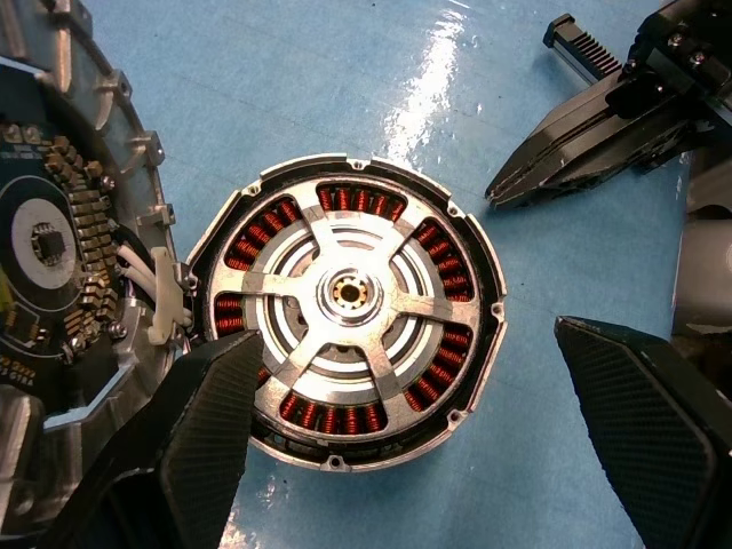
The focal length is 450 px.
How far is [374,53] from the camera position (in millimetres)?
210

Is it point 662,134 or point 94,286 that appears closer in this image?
point 94,286

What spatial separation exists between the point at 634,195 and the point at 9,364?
0.759ft

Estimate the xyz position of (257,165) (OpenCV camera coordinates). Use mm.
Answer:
(-46, -48, 187)

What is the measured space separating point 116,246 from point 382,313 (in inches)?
2.70

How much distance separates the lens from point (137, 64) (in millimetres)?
191

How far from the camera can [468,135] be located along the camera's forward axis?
20.7cm

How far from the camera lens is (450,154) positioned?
0.202 meters

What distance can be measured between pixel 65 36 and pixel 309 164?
6.8 cm

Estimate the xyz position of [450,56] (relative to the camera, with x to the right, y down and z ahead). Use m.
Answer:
(0.040, -0.109, 0.217)

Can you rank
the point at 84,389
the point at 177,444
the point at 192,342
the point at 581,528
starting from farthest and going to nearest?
1. the point at 581,528
2. the point at 192,342
3. the point at 84,389
4. the point at 177,444

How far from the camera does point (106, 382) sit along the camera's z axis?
9.0cm

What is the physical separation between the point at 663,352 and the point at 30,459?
10.1cm

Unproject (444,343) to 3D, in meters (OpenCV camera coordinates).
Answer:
(0.022, 0.018, 0.132)

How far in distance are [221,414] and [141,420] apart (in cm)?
1.5

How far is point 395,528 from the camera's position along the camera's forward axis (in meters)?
0.158

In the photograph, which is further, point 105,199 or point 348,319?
point 348,319

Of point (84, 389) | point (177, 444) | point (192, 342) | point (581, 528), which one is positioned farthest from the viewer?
point (581, 528)

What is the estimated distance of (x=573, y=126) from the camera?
16.8 centimetres

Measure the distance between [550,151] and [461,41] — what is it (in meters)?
0.090

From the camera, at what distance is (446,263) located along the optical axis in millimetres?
136

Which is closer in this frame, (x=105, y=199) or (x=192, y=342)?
(x=105, y=199)

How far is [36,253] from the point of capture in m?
0.079
